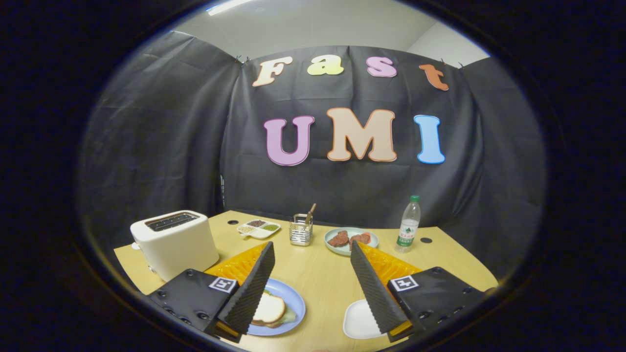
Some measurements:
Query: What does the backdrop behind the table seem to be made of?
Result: It seems to be made of black fabric.
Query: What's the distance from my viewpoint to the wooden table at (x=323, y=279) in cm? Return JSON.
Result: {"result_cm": 36.5}
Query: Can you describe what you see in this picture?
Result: Your two gripper fingers reach over a light wooden table holding a toaster, plates of food, a small metal rack and a bottle, with colourful letters reading 'Fast UMI' on a dark curtain behind.
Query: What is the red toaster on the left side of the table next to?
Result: The toaster is white, not red.
